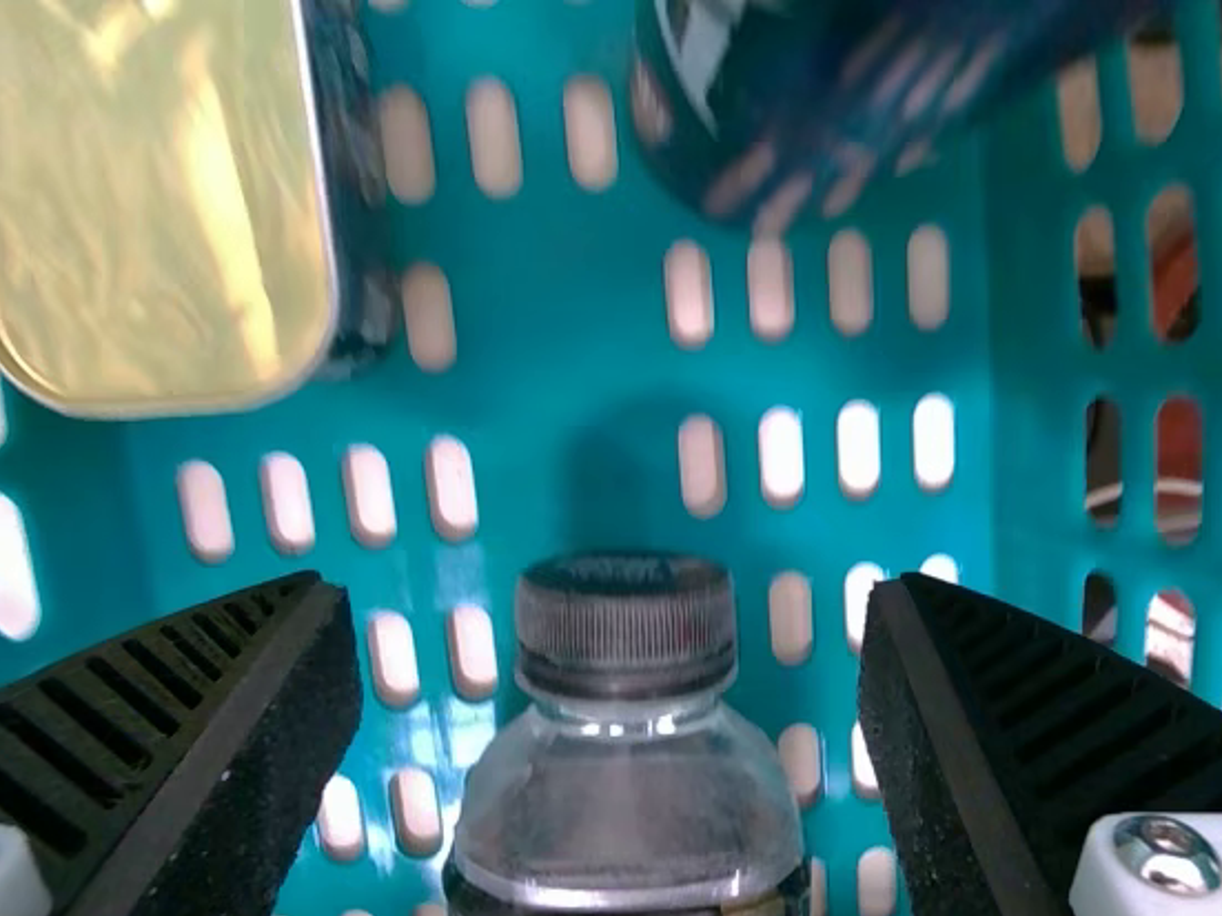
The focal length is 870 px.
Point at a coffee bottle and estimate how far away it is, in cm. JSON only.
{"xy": [626, 835], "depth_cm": 14.2}
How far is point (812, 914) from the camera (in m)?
0.217
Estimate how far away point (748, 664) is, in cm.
20.4
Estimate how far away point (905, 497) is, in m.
0.201
